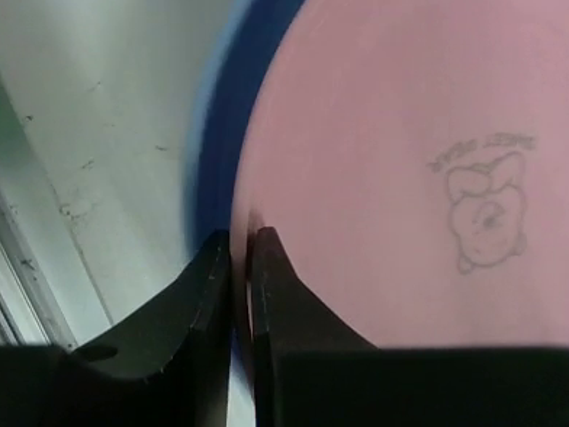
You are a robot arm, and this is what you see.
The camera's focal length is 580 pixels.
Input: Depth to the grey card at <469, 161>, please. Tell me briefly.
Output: There isn't a grey card in this view.
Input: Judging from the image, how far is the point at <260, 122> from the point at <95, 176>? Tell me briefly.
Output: Roughly 7.1 cm in a straight line.
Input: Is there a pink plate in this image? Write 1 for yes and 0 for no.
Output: 1
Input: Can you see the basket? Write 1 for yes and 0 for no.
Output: 0
